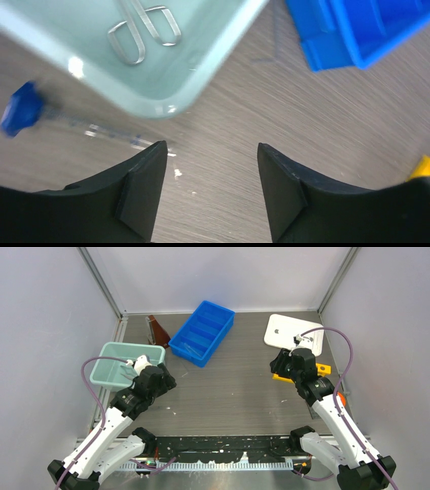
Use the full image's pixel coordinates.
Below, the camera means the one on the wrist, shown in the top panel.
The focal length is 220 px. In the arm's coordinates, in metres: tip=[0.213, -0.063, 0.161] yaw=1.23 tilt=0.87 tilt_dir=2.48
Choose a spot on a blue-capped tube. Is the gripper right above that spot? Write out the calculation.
Blue-capped tube: pixel (22, 106)
Spot straight below the gripper: (172, 129)
Error right in the picture ≈ -0.143 m
Error up in the picture ≈ 0.029 m
Picture right, in the arm's axes = (cos(yaw), sin(yaw)) = (cos(1.23), sin(1.23)) = (0.334, 0.942)
Picture up, in the arm's axes = (-sin(yaw), cos(yaw)) = (-0.942, 0.334)
Move = error right * picture right + error up * picture up = -0.143 * (0.334, 0.942) + 0.029 * (-0.942, 0.334) = (-0.075, -0.125) m
Goal = tip + move = (0.213, -0.063) + (-0.075, -0.125) = (0.138, -0.188) m
Distance to move = sqrt((-0.075)^2 + (-0.125)^2) = 0.146 m
Lined up (within 0.02 m)? 0.146 >= 0.02, so no
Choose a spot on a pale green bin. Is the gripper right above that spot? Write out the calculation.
Pale green bin: pixel (152, 104)
Spot straight below the gripper: (172, 129)
Error right in the picture ≈ -0.037 m
Error up in the picture ≈ 0.030 m
Picture right, in the arm's axes = (cos(yaw), sin(yaw)) = (cos(1.23), sin(1.23)) = (0.334, 0.942)
Picture up, in the arm's axes = (-sin(yaw), cos(yaw)) = (-0.942, 0.334)
Move = error right * picture right + error up * picture up = -0.037 * (0.334, 0.942) + 0.030 * (-0.942, 0.334) = (-0.041, -0.025) m
Goal = tip + move = (0.213, -0.063) + (-0.041, -0.025) = (0.172, -0.088) m
Distance to move = sqrt((-0.041)^2 + (-0.025)^2) = 0.048 m
Lined up (within 0.02 m)? 0.048 >= 0.02, so no
